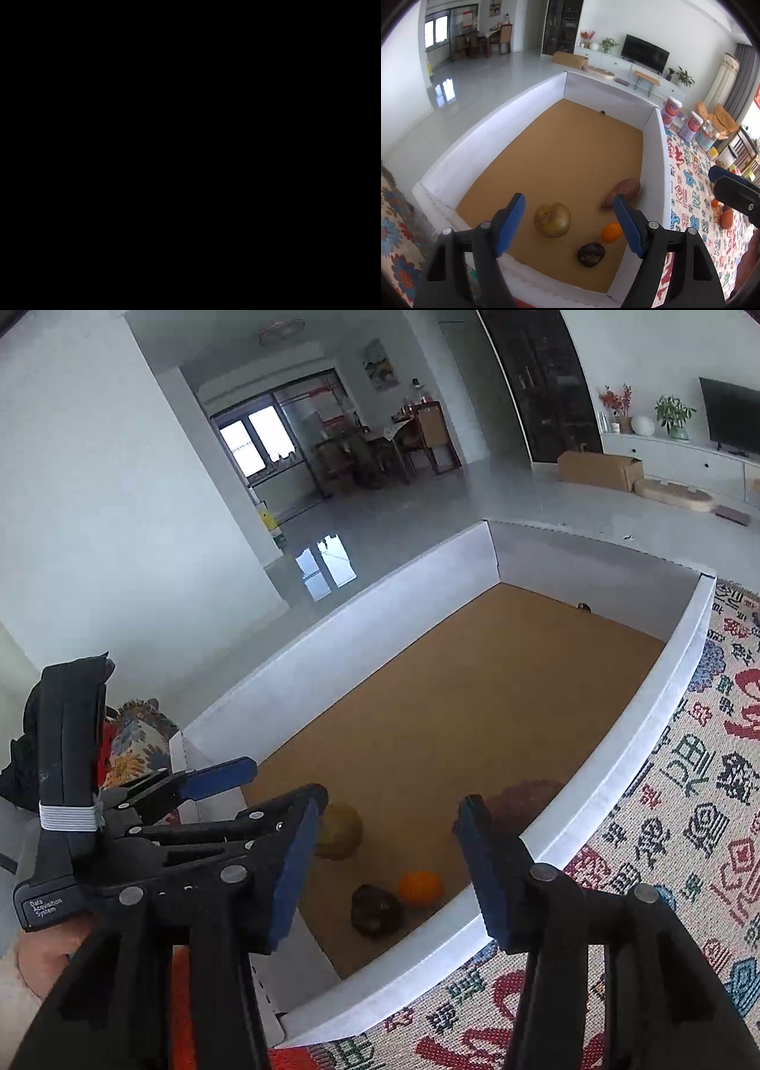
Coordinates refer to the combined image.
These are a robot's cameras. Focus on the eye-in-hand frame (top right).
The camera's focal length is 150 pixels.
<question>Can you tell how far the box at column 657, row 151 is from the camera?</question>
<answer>25.1 centimetres</answer>
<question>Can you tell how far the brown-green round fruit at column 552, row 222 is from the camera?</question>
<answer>16.6 centimetres</answer>
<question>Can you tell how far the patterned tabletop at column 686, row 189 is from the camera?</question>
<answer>30.2 centimetres</answer>
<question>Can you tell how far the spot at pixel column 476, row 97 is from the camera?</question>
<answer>142.1 centimetres</answer>
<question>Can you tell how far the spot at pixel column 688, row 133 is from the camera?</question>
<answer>43.1 centimetres</answer>
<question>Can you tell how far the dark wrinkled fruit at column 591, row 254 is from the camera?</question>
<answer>16.7 centimetres</answer>
